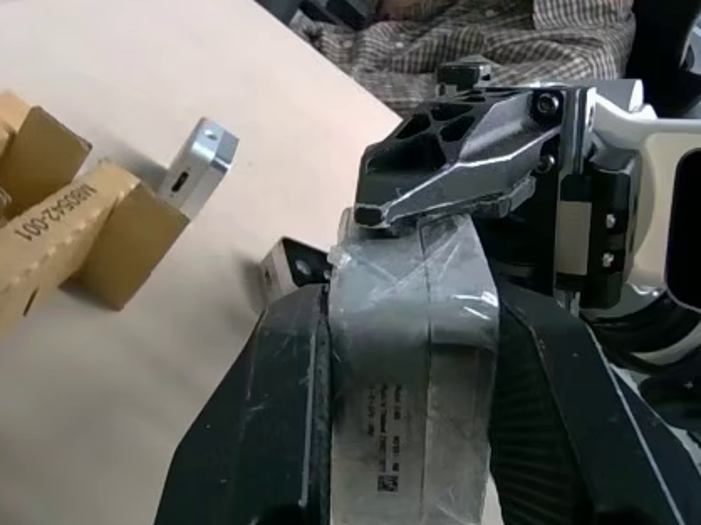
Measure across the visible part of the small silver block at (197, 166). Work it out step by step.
Real size: about 2.3 cm
Opposite edges: (178, 154), (220, 182)
Size in pixels = sqrt((220 - 178)^2 + (182 - 154)^2) = 50 px
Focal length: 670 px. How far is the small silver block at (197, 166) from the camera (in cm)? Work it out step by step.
Distance from the camera = focal length * real size / size in pixels = 670 * 2.3 / 50 = 30.8 cm
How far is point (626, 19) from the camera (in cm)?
91.5
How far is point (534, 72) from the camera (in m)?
0.883
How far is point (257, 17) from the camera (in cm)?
67.3
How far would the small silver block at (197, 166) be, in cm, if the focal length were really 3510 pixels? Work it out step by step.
Distance from the camera = focal length * real size / size in pixels = 3510 * 2.3 / 50 = 161.5 cm
